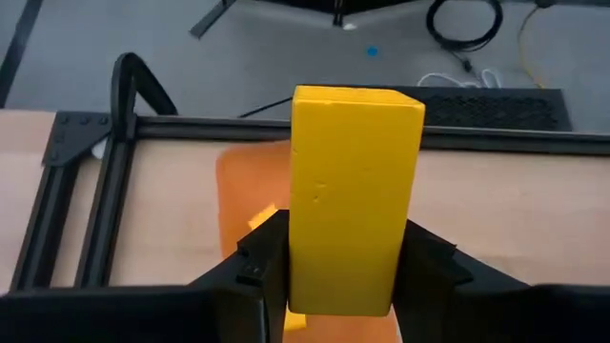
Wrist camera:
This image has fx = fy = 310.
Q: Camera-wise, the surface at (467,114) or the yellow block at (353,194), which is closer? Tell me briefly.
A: The yellow block at (353,194), by the look of it.
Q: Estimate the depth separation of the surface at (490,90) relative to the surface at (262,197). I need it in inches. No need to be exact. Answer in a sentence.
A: The surface at (490,90) is 15 inches farther back.
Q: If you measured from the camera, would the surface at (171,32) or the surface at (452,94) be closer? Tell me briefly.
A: The surface at (452,94), I think.
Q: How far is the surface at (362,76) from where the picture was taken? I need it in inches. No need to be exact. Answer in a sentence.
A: It's about 52 inches away.
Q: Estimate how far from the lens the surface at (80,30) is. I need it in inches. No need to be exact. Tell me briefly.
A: Approximately 54 inches.
